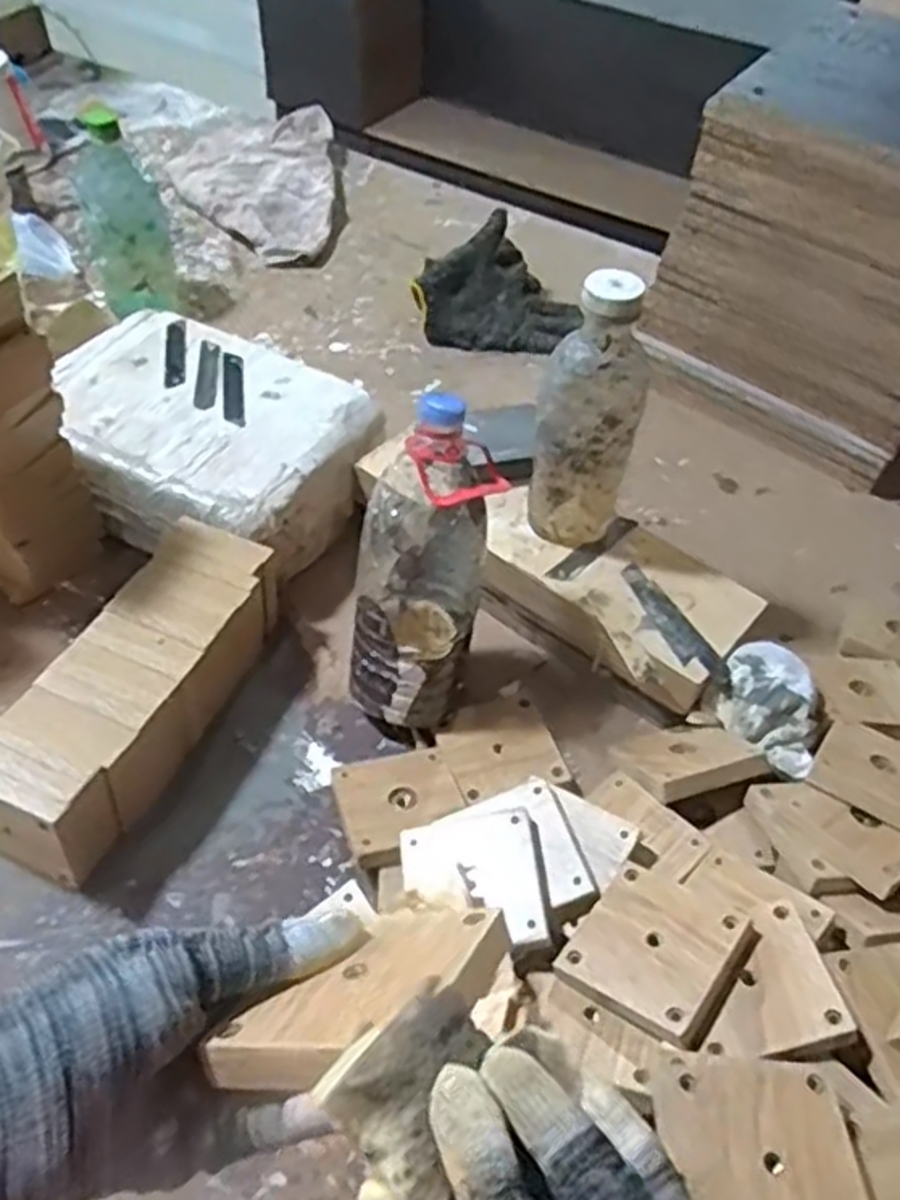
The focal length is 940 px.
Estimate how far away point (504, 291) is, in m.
0.983
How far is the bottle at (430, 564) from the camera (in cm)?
65.3
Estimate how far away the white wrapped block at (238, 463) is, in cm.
81.1
